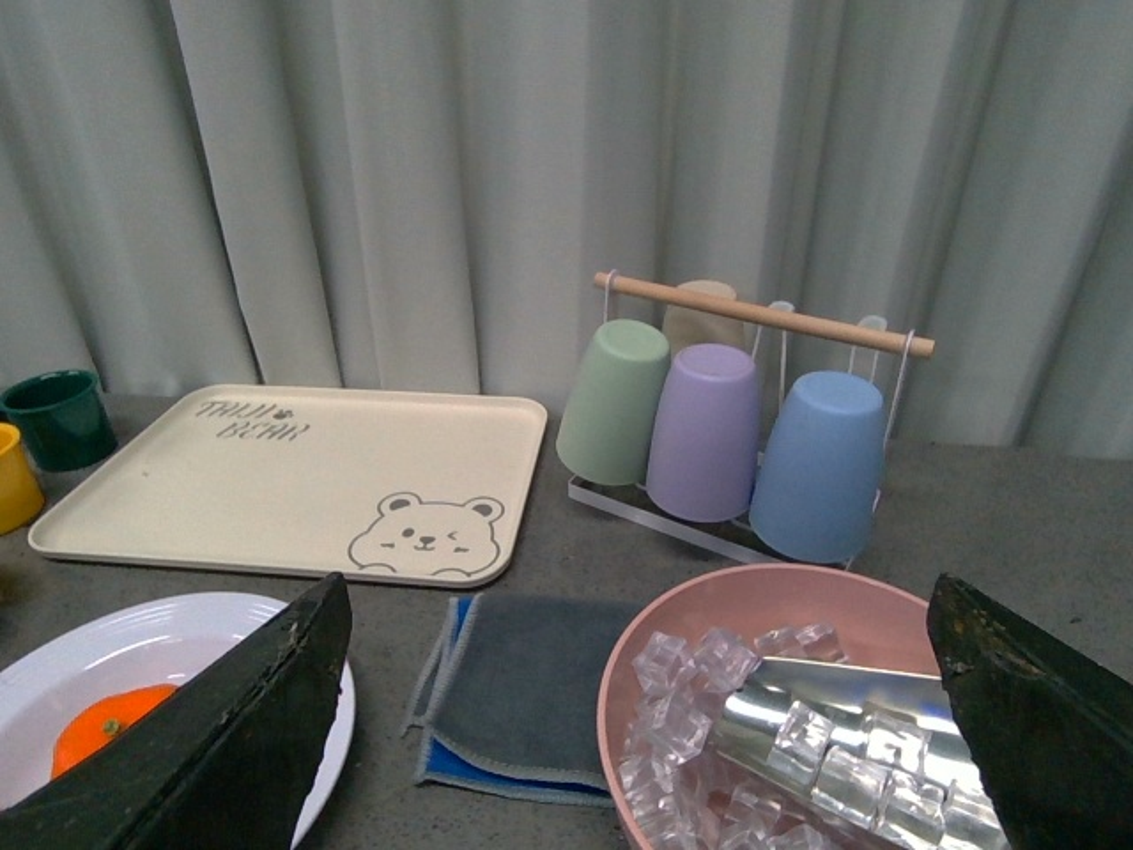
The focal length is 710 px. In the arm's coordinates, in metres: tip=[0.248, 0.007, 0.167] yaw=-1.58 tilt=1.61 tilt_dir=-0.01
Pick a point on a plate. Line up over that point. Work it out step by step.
Plate: pixel (62, 666)
Spot straight below the gripper: below the picture
Offset right in the picture ≈ -0.309 m
Offset up in the picture ≈ 0.219 m
Picture right, in the arm's axes = (cos(yaw), sin(yaw)) = (cos(-1.58), sin(-1.58)) = (-0.009, -1.000)
Picture up, in the arm's axes = (-sin(yaw), cos(yaw)) = (1.000, -0.009)
Move = offset right × picture right + offset up × picture up = -0.309 × (-0.009, -1.000) + 0.219 × (1.000, -0.009) = (0.222, 0.307) m
Goal = tip + move = (0.248, 0.007) + (0.222, 0.307) = (0.470, 0.314) m
Distance to move = √(0.222² + 0.307²) = 0.379 m
Lined up before the move (within 0.02 m)? 0.379 ≥ 0.02, so no
